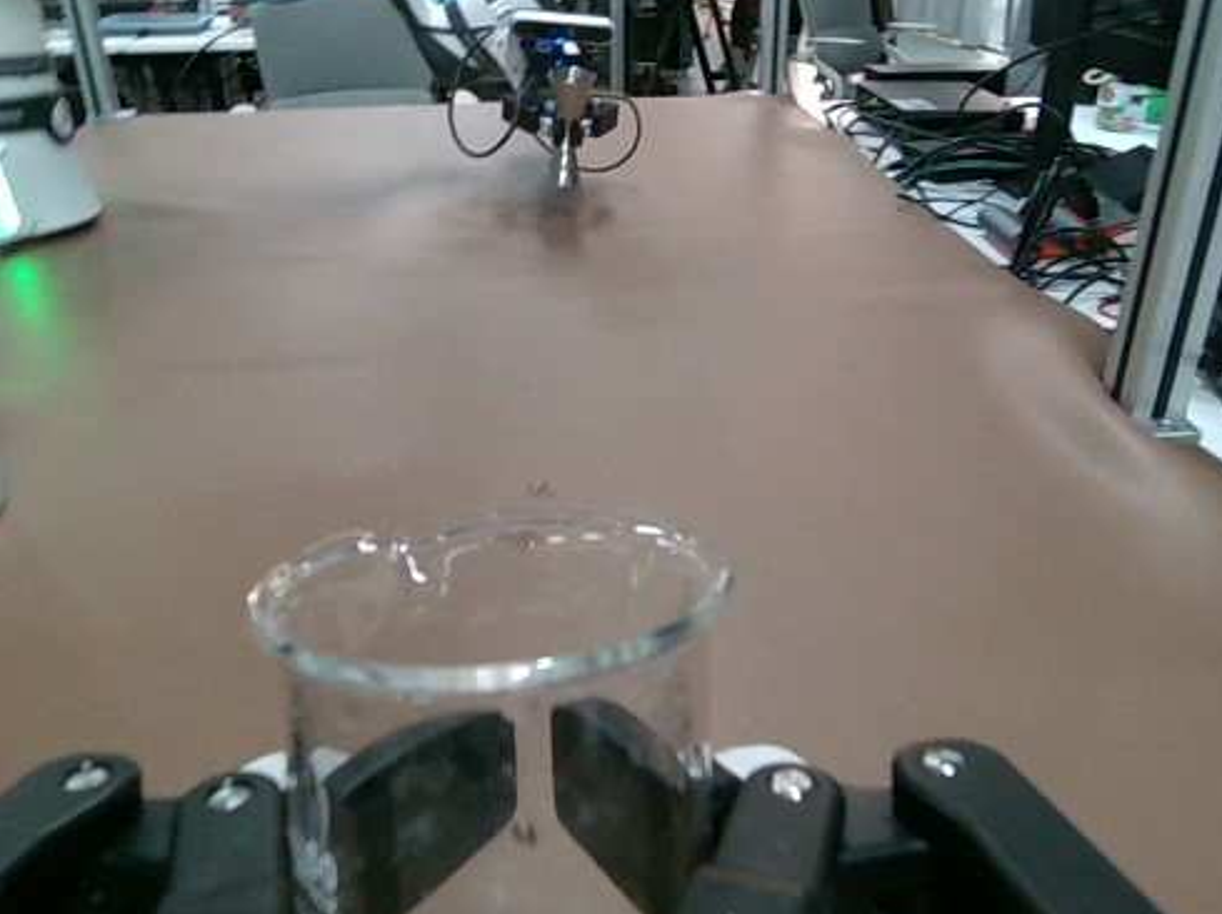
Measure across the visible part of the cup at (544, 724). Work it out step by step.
Physical span: about 4.6 cm
Edge pixels: (293, 724), (705, 724)
Apparent span = 705 - 293 = 412 px
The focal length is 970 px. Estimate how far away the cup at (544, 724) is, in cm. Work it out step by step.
Distance from the camera = focal length * physical span / apparent span = 970 * 4.6 / 412 = 10.8 cm
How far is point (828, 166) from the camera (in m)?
1.277
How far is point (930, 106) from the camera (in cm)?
141.5
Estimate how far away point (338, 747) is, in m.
0.102
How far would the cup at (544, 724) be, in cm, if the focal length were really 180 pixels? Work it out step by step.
Distance from the camera = focal length * physical span / apparent span = 180 * 4.6 / 412 = 2.0 cm
